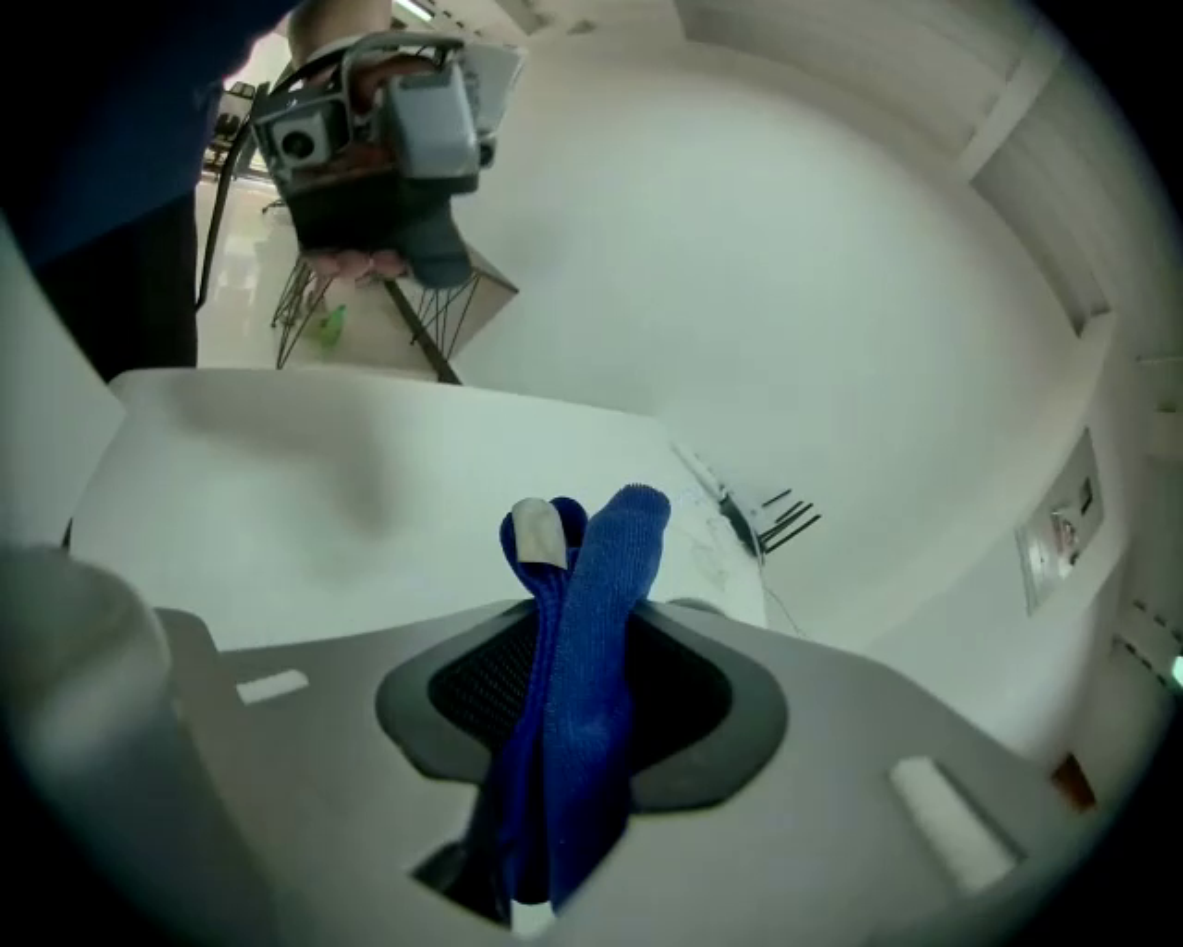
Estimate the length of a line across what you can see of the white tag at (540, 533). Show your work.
Actual size ≈ 1.8 cm
Opposite edges: (517, 538), (562, 530)
Size in pixels = √((562 - 517)² + (538 - 530)²) = 46 px
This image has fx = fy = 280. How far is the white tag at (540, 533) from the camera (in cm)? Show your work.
Distance from the camera = focal length × actual size / size in pixels = 280 × 1.8 / 46 = 11.0 cm
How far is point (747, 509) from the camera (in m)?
0.727
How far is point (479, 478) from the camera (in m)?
0.250
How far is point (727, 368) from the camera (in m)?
0.902
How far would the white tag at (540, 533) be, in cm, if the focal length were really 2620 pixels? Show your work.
Distance from the camera = focal length × actual size / size in pixels = 2620 × 1.8 / 46 = 102.5 cm
